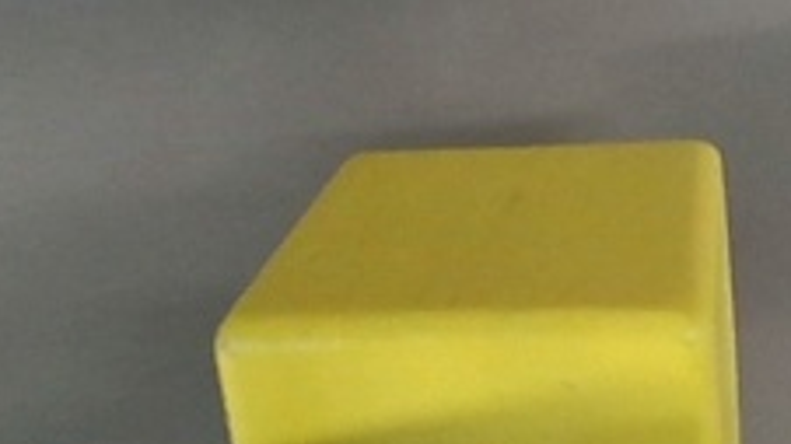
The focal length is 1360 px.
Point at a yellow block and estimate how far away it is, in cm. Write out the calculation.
Pixel: (474, 361)
Edges: (232, 438), (736, 438)
Span in the image = 736 − 232 = 504 px
Actual span ≈ 4.9 cm
Depth = focal length × actual span ÷ span in the image = 1360 × 4.9 ÷ 504 = 13.2 cm
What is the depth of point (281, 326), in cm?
12.9
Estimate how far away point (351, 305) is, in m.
0.131
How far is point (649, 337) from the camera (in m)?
0.124
